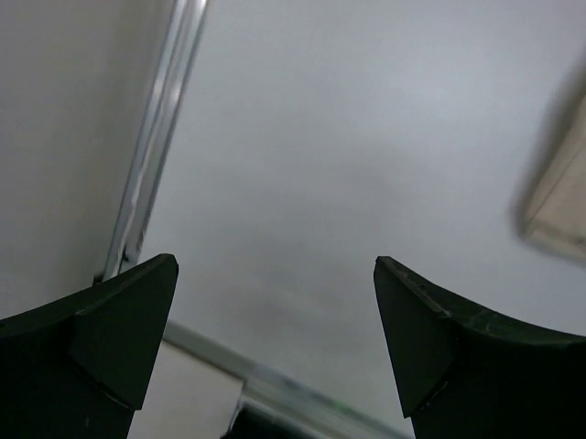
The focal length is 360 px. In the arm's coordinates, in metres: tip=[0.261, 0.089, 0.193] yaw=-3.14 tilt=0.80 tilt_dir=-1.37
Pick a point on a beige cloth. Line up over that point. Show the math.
Beige cloth: at (556, 210)
Spot straight below the gripper: (322, 220)
Error right in the picture ≈ 0.189 m
Error up in the picture ≈ 0.013 m
Picture right, in the arm's axes = (cos(yaw), sin(yaw)) = (cos(-3.14), sin(-3.14)) = (-1.000, -0.002)
Picture up, in the arm's axes = (-sin(yaw), cos(yaw)) = (0.002, -1.000)
Move = error right × picture right + error up × picture up = 0.189 × (-1.000, -0.002) + 0.013 × (0.002, -1.000) = (-0.189, -0.013) m
Goal = tip + move = (0.261, 0.089) + (-0.189, -0.013) = (0.072, 0.076) m
Length of the move = √((-0.189)² + (-0.013)²) = 0.189 m
Already lined up (within 0.02 m)? 0.189 ≥ 0.02, so no
